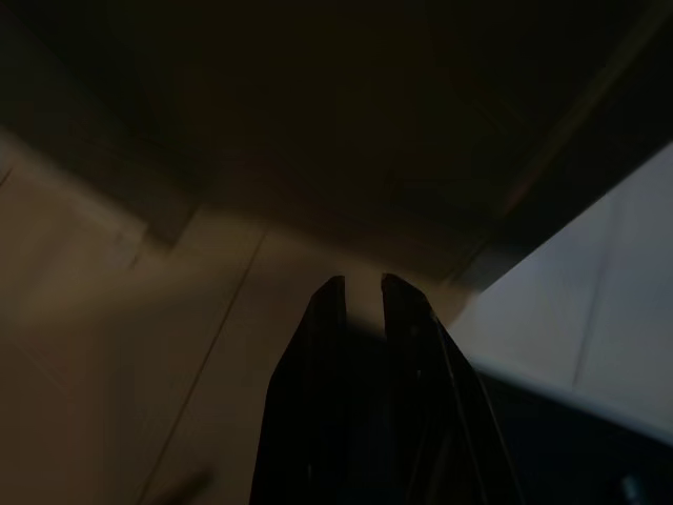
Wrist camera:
[INFO] sensor-to-point <212, 276> distance: 84.3 cm.
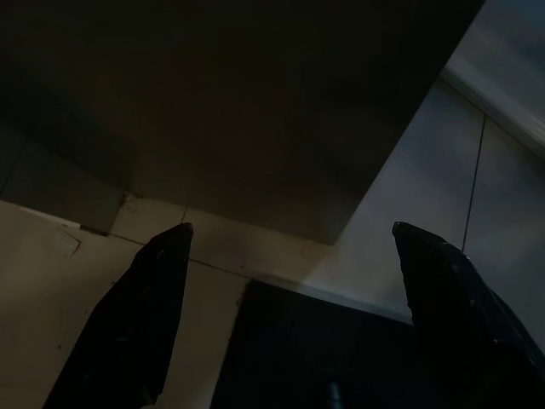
[INFO] sensor-to-point <124, 239> distance: 81.8 cm.
